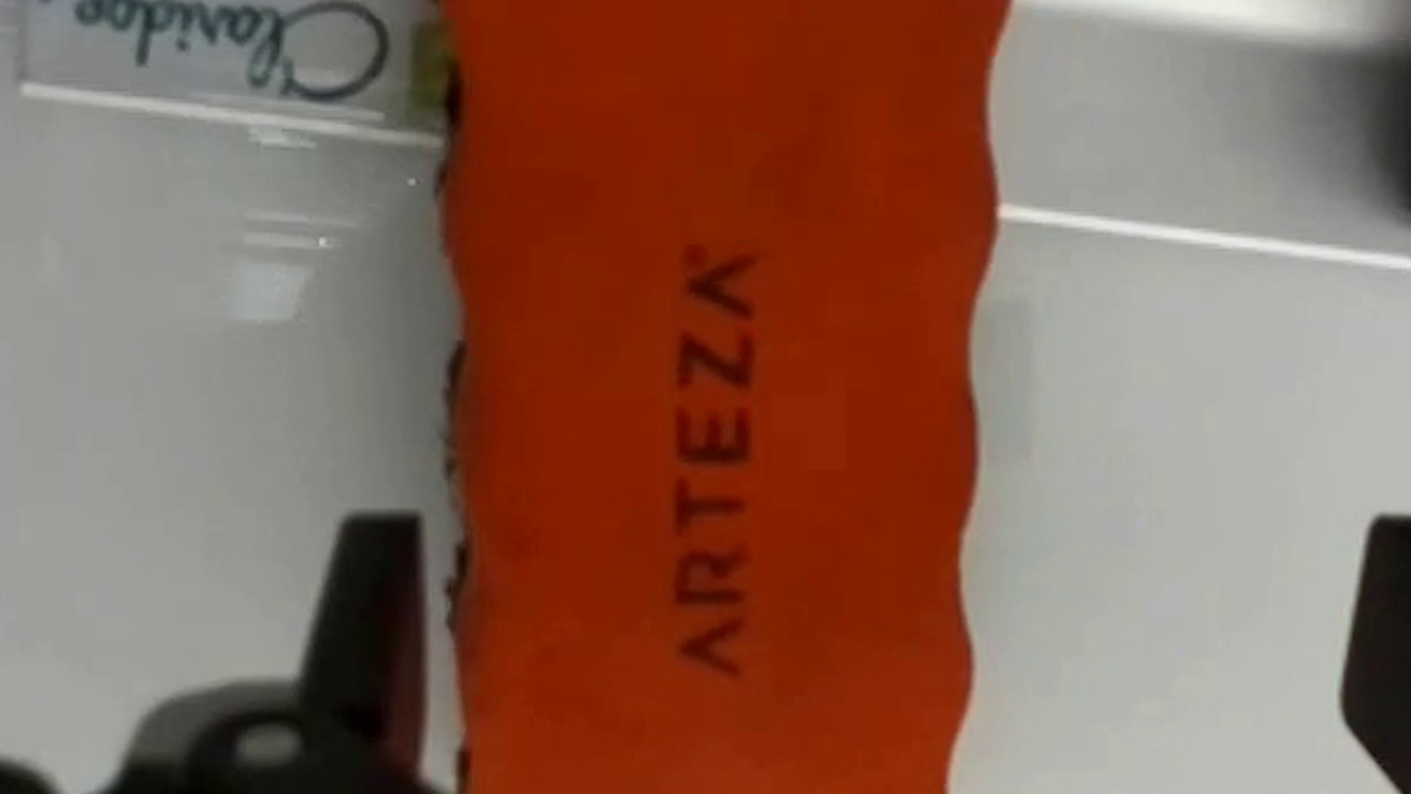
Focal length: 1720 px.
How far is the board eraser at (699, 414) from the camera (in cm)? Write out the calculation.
Real size: about 5.4 cm
Endpoints: (451, 399), (974, 431)
Size in pixels = sqrt((974 - 451)^2 + (431 - 399)^2) = 524 px
Depth = focal length * real size / size in pixels = 1720 * 5.4 / 524 = 17.7 cm
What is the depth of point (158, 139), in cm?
20.3
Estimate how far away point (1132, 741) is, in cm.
25.4
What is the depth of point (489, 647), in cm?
18.1
